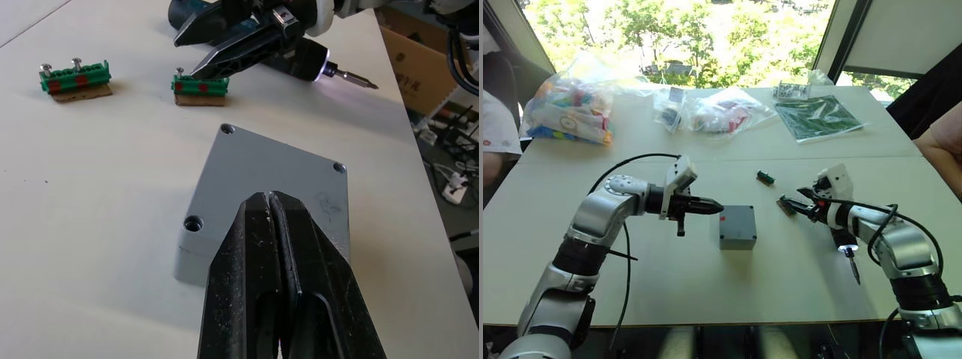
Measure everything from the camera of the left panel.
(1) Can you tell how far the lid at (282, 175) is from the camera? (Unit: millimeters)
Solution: 146 mm
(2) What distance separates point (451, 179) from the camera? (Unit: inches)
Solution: 54.0 in
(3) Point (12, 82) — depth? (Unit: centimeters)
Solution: 21.3 cm
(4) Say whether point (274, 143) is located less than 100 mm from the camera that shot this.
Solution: no
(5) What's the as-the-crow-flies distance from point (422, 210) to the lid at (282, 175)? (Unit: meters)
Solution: 0.175 m
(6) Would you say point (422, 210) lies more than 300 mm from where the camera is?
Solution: no
